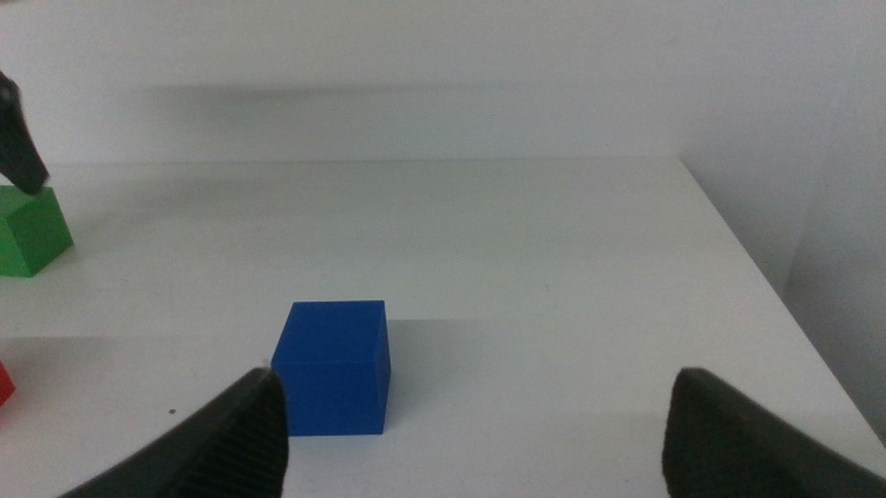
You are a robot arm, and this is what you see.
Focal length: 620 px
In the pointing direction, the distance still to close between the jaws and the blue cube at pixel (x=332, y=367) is 15 cm.
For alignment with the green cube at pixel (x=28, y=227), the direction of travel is left.
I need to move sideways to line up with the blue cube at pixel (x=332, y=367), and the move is 6 cm left.
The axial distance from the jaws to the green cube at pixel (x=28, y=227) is 32 cm.
